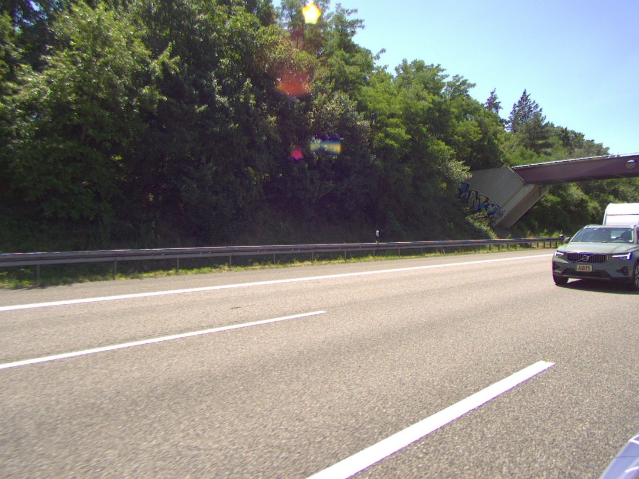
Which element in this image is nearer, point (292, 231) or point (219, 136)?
point (219, 136)

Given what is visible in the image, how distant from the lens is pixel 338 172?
25238mm

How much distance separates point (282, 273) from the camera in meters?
13.3

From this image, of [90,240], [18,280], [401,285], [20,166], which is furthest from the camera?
[90,240]

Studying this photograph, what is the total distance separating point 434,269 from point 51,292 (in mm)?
11376

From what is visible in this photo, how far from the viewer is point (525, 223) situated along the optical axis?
42803mm

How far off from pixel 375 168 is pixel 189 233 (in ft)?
42.9

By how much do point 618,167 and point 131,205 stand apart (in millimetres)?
33820

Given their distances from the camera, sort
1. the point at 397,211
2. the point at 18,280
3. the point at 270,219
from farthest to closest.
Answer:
the point at 397,211
the point at 270,219
the point at 18,280

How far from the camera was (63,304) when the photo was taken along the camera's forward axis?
7881 mm

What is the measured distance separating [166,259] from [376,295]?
9.99 meters

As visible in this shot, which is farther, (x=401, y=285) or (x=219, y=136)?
(x=219, y=136)

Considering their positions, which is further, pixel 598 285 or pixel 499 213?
pixel 499 213

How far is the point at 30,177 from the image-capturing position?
14.5 m

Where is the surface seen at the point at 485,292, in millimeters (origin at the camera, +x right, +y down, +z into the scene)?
(3750, 1154, 9989)

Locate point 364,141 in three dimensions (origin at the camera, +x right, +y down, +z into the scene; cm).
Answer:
(265, -563, 2583)

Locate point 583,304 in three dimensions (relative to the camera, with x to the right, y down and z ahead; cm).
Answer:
(508, 121, 862)

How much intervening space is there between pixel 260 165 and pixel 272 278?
1317cm

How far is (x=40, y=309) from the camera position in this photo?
24.4 ft

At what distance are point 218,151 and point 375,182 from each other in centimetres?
1118

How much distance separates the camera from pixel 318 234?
76.8 ft

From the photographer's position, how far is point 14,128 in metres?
14.6

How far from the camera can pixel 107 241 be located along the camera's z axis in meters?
16.0
